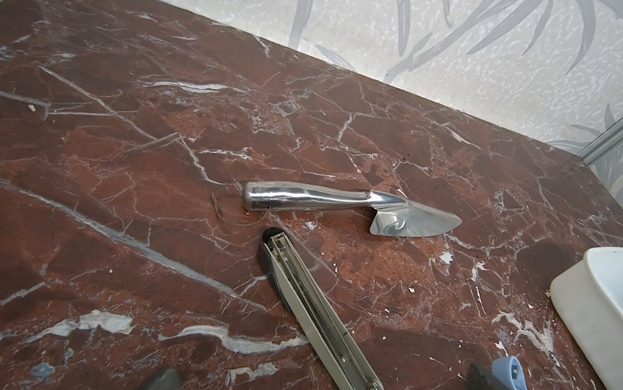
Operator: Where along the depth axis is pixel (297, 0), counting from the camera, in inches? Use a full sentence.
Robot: The z-distance from the camera to pixel (297, 0) is 20.8 inches.
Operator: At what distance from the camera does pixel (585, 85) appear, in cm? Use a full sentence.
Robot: Pixel (585, 85) appears at a camera distance of 64.7 centimetres.
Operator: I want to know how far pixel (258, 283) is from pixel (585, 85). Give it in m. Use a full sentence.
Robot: Pixel (585, 85) lies at a distance from pixel (258, 283) of about 0.826 metres.
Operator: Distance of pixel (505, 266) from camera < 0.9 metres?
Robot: yes
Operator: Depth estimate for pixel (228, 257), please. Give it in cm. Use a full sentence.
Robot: Along the camera's viewing axis, pixel (228, 257) is 25.5 centimetres out.
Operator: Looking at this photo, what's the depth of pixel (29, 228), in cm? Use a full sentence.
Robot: The distance from the camera to pixel (29, 228) is 21.9 centimetres.
